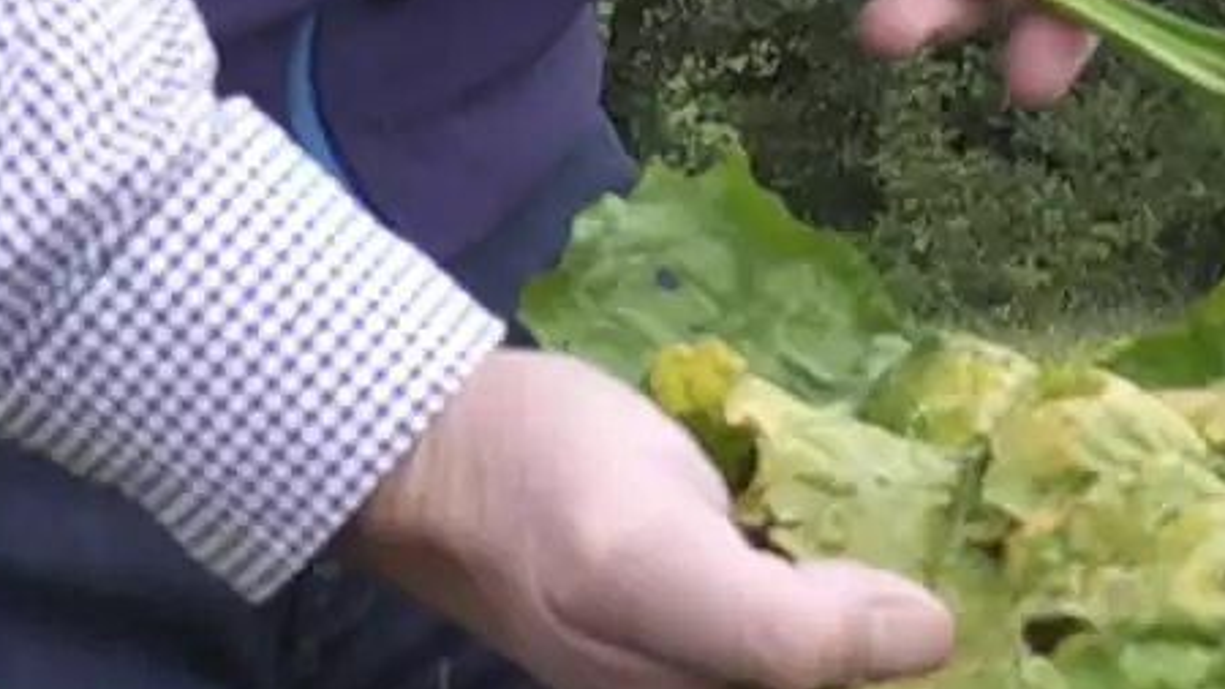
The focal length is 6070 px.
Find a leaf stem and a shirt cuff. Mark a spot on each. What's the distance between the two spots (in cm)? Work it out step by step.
Leaf stem: pixel (1117, 12), depth ≈ 159.9 cm
Shirt cuff: pixel (246, 360), depth ≈ 131.5 cm
Difference in the image plane ≈ 21.7 cm
Depth difference = 159.9 − 131.5 = 28.4 cm
Total distance = √(difference in the image plane² + depth difference²) = √(21.7² + 28.4²) = 35.7 cm
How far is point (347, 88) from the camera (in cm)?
154.1
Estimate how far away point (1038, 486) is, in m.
1.41
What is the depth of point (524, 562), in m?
1.32
